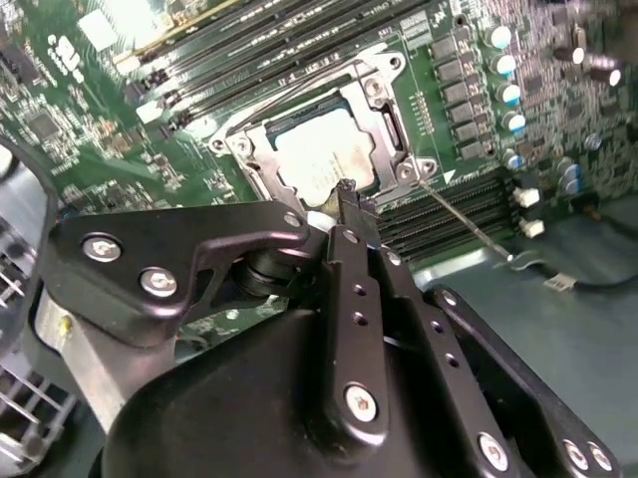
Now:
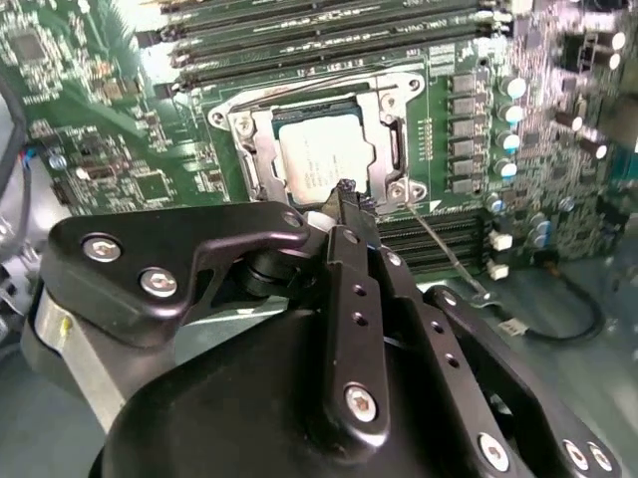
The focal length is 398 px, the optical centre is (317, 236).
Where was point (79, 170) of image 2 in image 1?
hidden
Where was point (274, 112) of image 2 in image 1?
[266, 125]
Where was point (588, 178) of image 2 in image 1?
[610, 108]
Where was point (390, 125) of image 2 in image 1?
[381, 109]
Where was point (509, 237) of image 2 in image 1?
[535, 191]
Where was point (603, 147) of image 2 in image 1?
[616, 72]
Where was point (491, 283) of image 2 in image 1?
[529, 241]
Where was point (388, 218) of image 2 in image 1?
[405, 200]
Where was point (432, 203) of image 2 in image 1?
[446, 175]
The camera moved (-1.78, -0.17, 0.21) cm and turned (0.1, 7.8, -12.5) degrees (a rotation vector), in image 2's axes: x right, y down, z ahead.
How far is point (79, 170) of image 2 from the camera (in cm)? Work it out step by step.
In image 1: hidden, so can't triangulate
Depth ~ 19.2 cm
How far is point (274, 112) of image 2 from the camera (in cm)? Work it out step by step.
In image 1: (266, 125)
Lens distortion: small
With the camera's turn undone = (266, 125) rotated by (-0.1, -7.8, 12.5) degrees = (236, 109)
Shift in x = 236 - 274 = -38 px
Pixels from centre = 236 - 317 = -81 px
Depth = (focal length * move right - pixels from centre * move ahead) / shift = (398 * (-1.78) - (-81) * 0.21) / (-38) = (-708.44 - (-17.01)) / (-38) = -691.43 / (-38) = 18.2 cm
